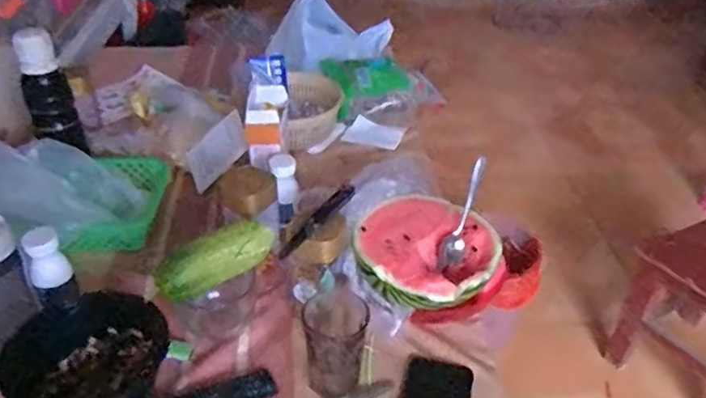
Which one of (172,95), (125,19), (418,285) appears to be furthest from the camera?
(125,19)

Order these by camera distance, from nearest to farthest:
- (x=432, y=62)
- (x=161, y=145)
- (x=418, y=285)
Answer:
1. (x=418, y=285)
2. (x=161, y=145)
3. (x=432, y=62)

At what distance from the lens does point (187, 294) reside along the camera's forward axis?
68.3cm

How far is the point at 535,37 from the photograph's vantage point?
258.3 cm

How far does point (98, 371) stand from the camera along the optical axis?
66.4 cm

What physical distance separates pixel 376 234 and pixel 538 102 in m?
1.535

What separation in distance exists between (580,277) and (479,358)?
68.6 cm

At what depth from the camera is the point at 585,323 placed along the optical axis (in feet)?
4.252

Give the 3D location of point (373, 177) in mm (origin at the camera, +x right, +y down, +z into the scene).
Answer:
(29, -30, 841)

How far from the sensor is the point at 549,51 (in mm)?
2443

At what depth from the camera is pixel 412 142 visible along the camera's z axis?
115.9cm

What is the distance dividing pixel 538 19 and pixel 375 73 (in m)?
1.771

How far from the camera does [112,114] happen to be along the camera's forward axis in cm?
119.7

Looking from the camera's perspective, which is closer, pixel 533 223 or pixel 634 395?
pixel 634 395

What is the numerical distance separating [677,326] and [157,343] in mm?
988

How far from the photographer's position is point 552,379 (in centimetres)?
119.9

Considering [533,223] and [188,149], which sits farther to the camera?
[533,223]

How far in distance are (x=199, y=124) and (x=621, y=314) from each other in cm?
92.1

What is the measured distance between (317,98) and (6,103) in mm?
544

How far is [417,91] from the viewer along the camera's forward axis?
4.040ft

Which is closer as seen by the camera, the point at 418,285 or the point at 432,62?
the point at 418,285

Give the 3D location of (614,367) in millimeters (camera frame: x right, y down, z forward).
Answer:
(533, 343, 1237)

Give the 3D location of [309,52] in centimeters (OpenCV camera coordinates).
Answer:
(-9.1, -31.0, 128.5)
